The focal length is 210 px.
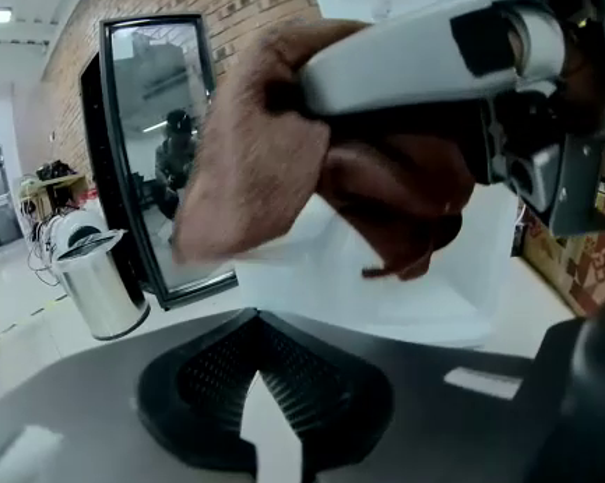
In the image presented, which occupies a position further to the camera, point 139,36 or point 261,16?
point 261,16

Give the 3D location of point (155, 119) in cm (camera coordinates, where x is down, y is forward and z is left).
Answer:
(-37.6, 48.6, 45.1)

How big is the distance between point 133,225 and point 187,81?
51.4 centimetres

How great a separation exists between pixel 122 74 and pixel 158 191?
41.0 cm

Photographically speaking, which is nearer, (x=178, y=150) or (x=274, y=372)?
(x=274, y=372)

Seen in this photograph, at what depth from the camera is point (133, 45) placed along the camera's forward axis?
0.356 metres

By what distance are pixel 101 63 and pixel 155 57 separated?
0.594 feet

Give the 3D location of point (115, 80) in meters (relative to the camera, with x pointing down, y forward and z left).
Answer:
(-0.476, 0.361, 0.550)

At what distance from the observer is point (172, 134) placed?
1.749 feet

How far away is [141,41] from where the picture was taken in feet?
1.201

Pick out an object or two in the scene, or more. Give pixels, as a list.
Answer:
- cloth [246, 150]

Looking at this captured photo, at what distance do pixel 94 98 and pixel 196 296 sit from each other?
0.897m

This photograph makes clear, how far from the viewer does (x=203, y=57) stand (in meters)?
0.494

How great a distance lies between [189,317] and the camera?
618 mm

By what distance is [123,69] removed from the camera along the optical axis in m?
0.368

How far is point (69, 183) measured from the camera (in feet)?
4.283

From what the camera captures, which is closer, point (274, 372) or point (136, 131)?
point (274, 372)

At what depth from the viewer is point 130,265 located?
1.949 feet
